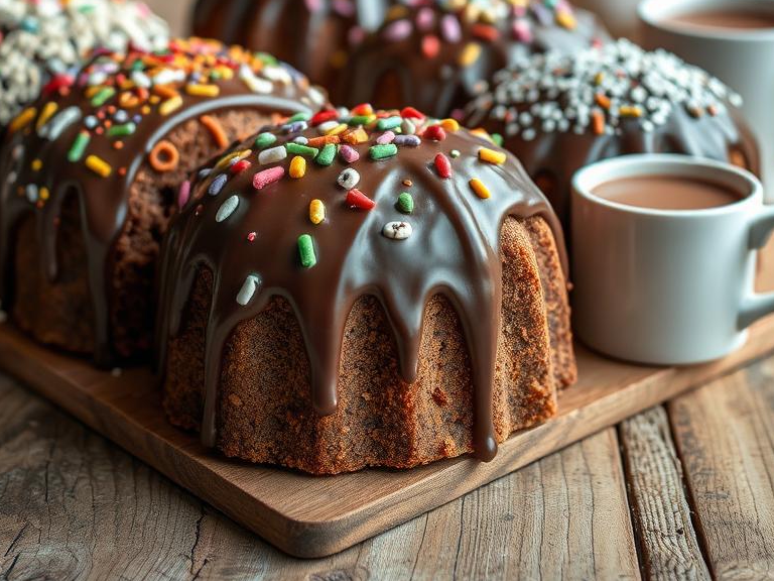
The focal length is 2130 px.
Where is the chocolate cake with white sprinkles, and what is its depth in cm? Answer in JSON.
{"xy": [610, 113], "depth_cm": 93.6}
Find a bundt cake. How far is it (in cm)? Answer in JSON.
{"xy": [362, 296], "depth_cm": 80.2}
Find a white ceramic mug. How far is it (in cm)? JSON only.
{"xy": [678, 263], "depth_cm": 87.9}
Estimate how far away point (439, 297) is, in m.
0.81
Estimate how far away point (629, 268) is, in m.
0.89
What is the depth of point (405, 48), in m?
1.04
